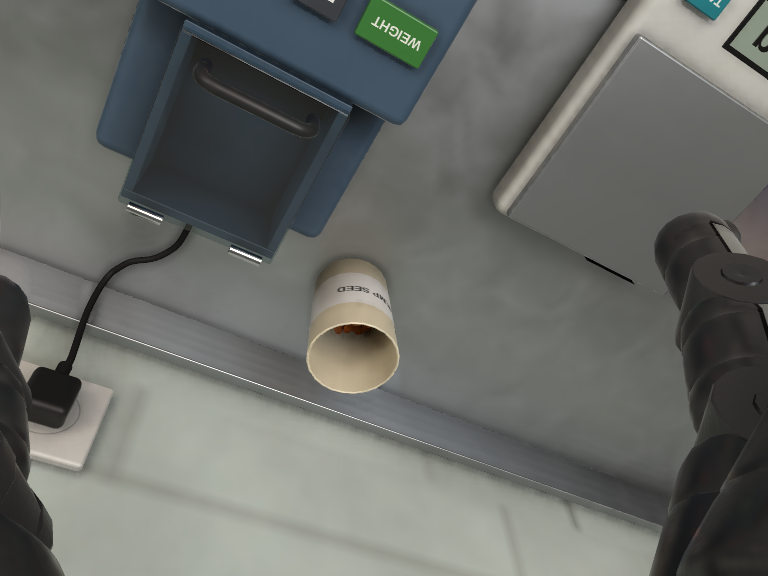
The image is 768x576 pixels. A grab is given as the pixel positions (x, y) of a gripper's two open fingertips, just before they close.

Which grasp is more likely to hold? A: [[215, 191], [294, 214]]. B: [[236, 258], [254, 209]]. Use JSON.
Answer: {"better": "B", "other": "misses"}

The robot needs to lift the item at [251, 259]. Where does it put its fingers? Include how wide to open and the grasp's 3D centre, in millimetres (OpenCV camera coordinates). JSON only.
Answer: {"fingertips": [[210, 228], [288, 244]], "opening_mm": 60, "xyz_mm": [-103, -39, 488]}

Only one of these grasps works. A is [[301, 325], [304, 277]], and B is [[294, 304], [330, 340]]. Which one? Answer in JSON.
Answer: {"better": "B", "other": "finger_hits_object"}

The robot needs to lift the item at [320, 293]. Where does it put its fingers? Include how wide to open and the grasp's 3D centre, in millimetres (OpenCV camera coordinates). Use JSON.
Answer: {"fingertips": [[302, 318], [403, 326]], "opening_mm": 90, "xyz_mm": [-27, 31, 562]}

